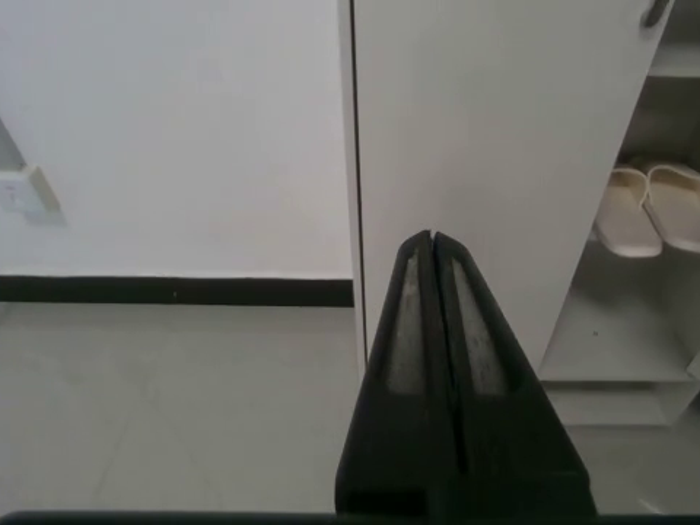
Between the point at (209, 218) and the point at (124, 80), what's closest to the camera? point at (124, 80)
At what distance from the camera does the point at (228, 460) appear (centimeters)? No need to be exact. Digits only. 73
The point at (283, 177) or the point at (10, 250): which one is farther away from the camera? point at (10, 250)
Could you estimate how far the point at (169, 296) is from the camera (centimeters)? No need to be exact. Digits only. 95
From the camera's point of view, is the point at (47, 378) more than 70 cm away? Yes.
how far is the point at (283, 177) from the point at (47, 378) in real life
Answer in centimeters. No need to be exact. Digits only. 54
